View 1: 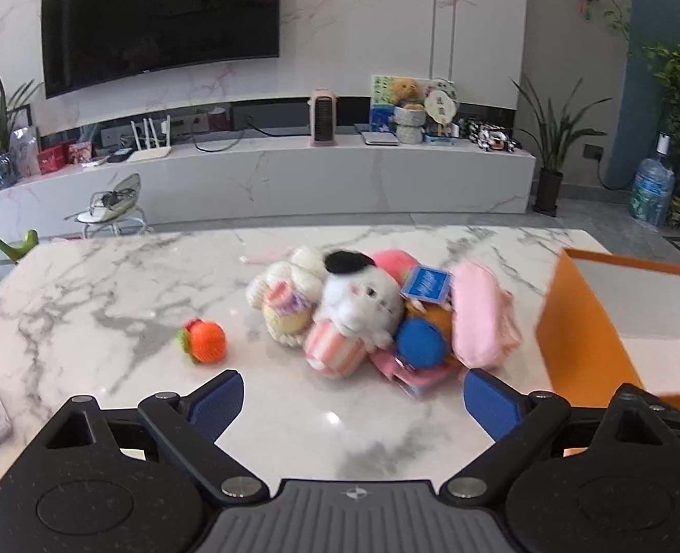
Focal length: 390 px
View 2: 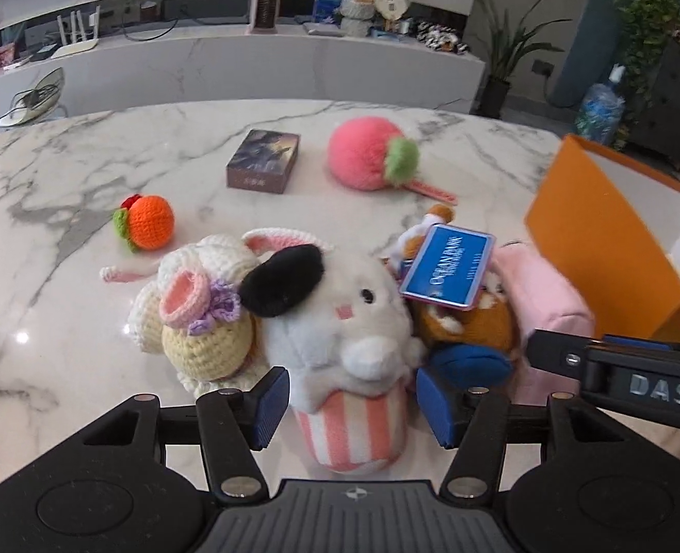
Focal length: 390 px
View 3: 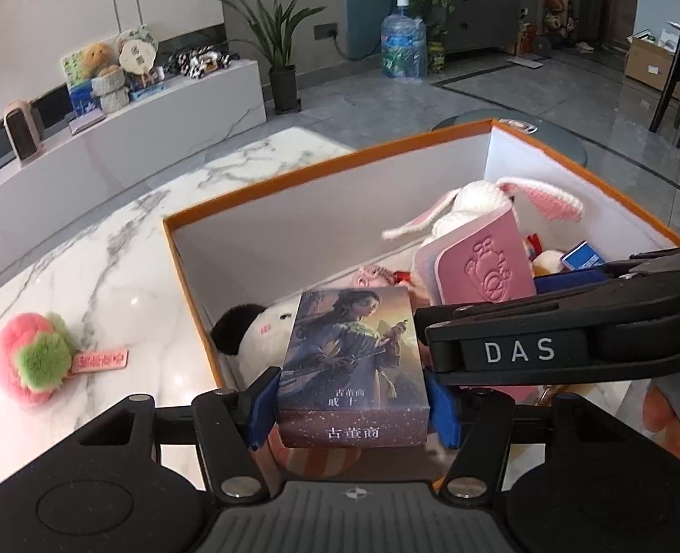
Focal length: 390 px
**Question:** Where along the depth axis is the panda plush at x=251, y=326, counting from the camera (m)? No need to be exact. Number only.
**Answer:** 0.2

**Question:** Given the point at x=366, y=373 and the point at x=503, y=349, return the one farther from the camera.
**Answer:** point at x=366, y=373

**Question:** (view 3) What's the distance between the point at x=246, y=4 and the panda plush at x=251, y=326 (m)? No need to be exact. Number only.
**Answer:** 1.8

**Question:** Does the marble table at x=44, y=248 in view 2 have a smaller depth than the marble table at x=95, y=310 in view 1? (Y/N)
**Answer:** Y.

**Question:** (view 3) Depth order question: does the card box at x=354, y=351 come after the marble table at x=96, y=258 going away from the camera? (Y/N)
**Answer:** N.

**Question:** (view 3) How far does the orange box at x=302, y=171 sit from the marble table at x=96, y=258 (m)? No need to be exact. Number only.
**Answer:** 0.3

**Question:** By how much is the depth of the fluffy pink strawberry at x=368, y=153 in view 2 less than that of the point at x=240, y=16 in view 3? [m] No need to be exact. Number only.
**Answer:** 1.1

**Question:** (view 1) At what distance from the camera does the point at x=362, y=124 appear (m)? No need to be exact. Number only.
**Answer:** 1.8

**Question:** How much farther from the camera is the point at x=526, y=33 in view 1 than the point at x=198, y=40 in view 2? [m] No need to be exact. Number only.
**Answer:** 0.3

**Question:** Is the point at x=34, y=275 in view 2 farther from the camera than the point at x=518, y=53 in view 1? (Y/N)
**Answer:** N.

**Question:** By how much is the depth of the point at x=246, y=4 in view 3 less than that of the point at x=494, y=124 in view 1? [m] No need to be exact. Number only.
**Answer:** 0.4

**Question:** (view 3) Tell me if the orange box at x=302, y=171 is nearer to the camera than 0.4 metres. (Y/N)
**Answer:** Y.

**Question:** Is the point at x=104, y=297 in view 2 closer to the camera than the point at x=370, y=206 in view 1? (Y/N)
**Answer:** Y.

